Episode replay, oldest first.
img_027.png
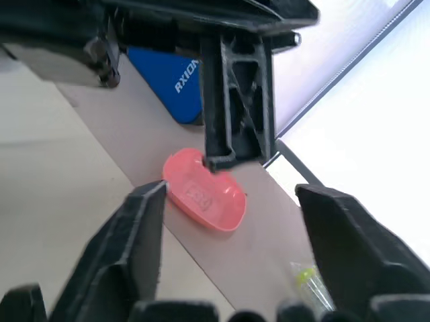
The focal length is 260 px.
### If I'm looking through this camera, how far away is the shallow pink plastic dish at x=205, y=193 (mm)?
around 422 millimeters

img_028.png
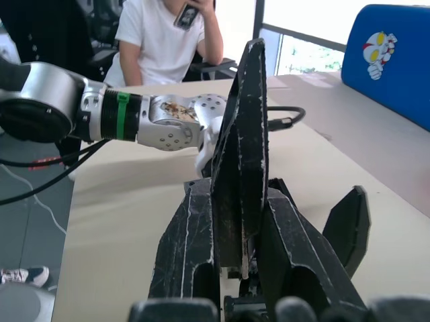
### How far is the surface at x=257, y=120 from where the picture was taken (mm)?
around 68 millimeters

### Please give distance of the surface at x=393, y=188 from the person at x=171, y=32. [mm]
around 1120 millimeters

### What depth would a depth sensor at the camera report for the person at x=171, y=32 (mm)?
around 1178 millimeters

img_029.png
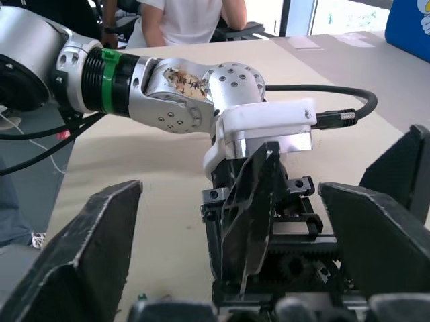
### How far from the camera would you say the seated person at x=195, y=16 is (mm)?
around 1130 millimeters

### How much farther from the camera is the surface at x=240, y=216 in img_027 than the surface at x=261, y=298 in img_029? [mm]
313 millimeters

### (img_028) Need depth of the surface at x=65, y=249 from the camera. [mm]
around 253 millimeters

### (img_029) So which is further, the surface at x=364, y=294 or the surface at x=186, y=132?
the surface at x=186, y=132

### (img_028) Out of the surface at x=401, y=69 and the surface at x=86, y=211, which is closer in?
the surface at x=86, y=211

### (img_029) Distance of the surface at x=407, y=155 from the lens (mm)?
around 82 millimeters

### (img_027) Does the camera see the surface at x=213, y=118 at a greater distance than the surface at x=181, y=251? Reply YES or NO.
NO

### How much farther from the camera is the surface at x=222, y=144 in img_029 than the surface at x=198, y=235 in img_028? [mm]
99 millimeters

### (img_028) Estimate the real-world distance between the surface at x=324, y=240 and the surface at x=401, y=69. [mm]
around 620 millimeters

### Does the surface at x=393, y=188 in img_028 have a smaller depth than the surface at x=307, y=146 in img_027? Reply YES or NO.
YES

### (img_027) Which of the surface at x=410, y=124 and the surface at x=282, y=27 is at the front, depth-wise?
the surface at x=282, y=27

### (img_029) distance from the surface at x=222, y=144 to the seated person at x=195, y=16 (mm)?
around 1149 millimeters

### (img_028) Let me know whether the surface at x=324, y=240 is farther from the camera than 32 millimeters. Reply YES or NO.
YES

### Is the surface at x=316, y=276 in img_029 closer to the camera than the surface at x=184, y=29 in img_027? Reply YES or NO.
NO

